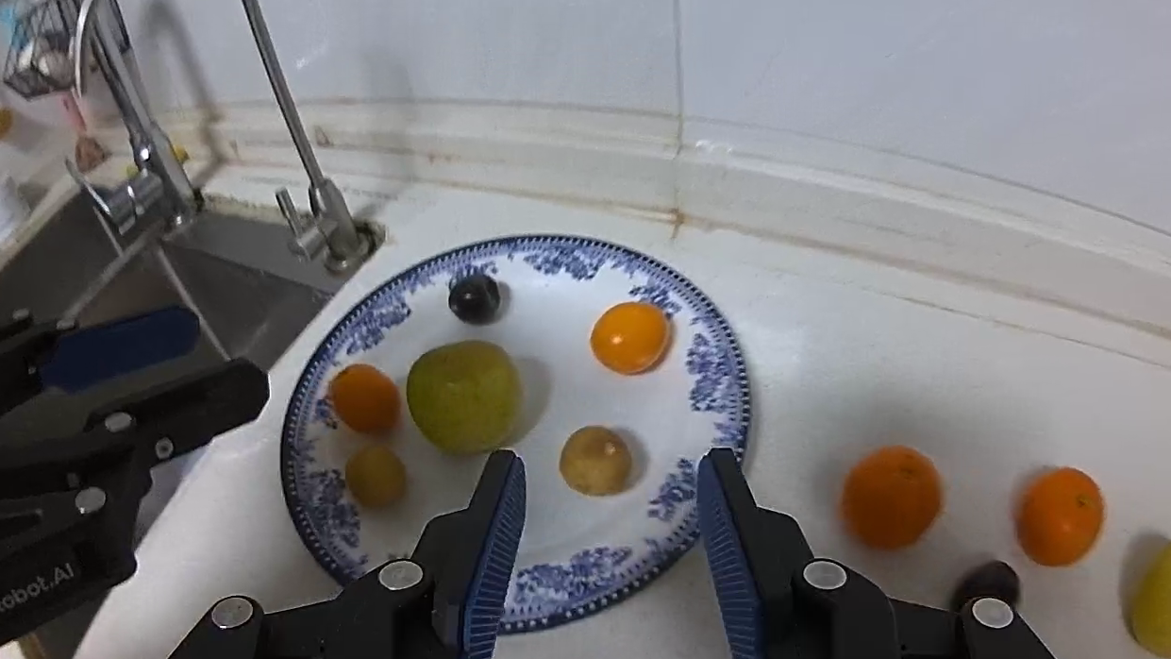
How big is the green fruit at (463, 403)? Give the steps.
True size ≈ 4.6 cm
Edges: (463, 341), (463, 453)
Apparent size = 453 - 341 = 112 px
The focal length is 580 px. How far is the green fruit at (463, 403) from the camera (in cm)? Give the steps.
Depth = focal length * true size / apparent size = 580 * 4.6 / 112 = 23.8 cm
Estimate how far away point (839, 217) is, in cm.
31.2
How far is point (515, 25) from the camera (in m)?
0.322
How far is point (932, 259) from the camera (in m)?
0.302
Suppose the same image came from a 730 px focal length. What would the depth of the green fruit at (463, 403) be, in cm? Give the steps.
Depth = focal length * true size / apparent size = 730 * 4.6 / 112 = 30.0 cm
